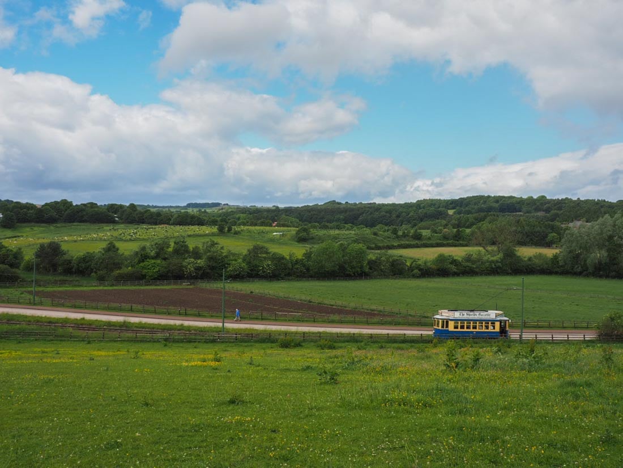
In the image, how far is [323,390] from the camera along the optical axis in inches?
627

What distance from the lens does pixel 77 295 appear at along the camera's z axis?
62.6 m

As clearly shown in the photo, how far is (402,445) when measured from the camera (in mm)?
10266

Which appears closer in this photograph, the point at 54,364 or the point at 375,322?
the point at 54,364

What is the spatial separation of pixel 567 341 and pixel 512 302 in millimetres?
27691

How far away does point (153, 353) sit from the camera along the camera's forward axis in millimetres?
29875

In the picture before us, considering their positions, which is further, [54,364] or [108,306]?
[108,306]

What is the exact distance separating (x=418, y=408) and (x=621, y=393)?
248 inches

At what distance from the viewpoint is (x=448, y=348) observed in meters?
19.0

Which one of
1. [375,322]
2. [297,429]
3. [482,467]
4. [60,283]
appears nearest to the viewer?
[482,467]

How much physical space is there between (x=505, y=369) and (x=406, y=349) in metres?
16.7

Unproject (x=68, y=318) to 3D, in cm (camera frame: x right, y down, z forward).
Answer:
(-2562, 891, 4494)

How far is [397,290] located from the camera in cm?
7888

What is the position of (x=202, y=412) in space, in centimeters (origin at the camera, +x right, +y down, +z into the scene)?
(-341, 558, 1330)

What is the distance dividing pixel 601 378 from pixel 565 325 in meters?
40.1

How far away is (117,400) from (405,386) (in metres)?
10.2

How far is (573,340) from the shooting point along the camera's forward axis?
39.8 metres

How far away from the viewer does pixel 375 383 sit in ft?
53.0

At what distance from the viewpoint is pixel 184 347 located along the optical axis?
34.1 metres

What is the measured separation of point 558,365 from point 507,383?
557 cm

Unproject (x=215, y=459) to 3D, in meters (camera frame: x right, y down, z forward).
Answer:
(-2.25, 5.27, 9.98)

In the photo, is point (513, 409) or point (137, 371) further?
point (137, 371)

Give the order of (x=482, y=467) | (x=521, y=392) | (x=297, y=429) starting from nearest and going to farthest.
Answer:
(x=482, y=467)
(x=297, y=429)
(x=521, y=392)
